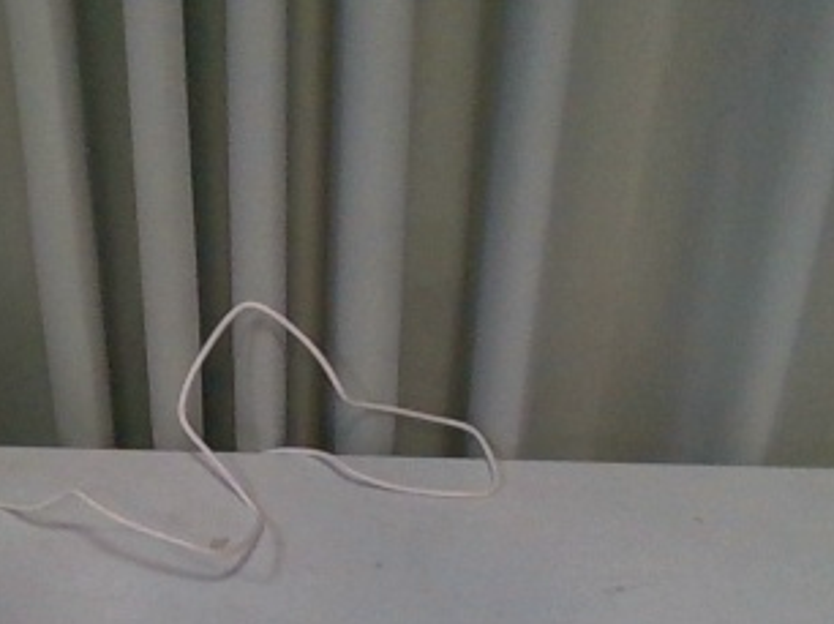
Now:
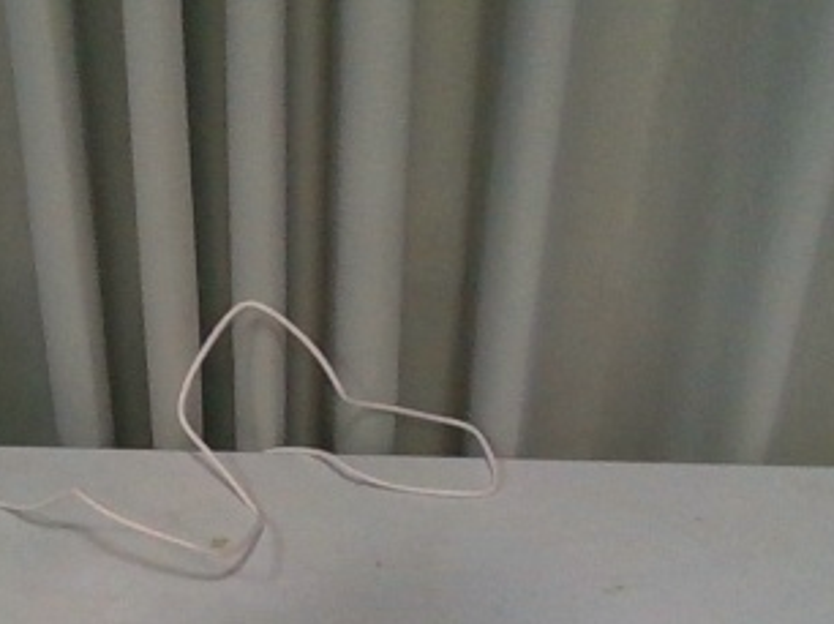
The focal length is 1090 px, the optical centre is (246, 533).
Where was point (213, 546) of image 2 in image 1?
[214, 547]
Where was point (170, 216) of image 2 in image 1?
[171, 217]
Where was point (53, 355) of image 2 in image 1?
[53, 356]
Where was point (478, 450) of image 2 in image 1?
[478, 451]
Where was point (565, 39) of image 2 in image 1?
[566, 41]
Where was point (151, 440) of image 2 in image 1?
[151, 440]
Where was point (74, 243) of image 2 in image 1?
[75, 244]
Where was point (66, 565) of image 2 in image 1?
[67, 566]
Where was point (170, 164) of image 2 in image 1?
[171, 165]
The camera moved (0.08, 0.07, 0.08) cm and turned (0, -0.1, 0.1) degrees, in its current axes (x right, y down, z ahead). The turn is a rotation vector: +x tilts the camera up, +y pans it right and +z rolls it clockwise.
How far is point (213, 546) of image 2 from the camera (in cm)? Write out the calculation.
Same point in image 1: (214, 547)
Lens distortion: small
Without the rotation = (214, 547) rotated by (0, 0.1, -0.1) degrees = (216, 547)
Disparity in x = 216 - 213 = 3 px, too small to triangulate
Estimated depth ~ 51.4 cm
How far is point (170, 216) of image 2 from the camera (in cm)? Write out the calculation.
Same point in image 1: (171, 217)
Lens distortion: small
Without the rotation = (171, 217) rotated by (0, 0.1, -0.1) degrees = (172, 217)
Disparity in x = 172 - 170 = 2 px, too small to triangulate
Estimated depth ~ 55.3 cm
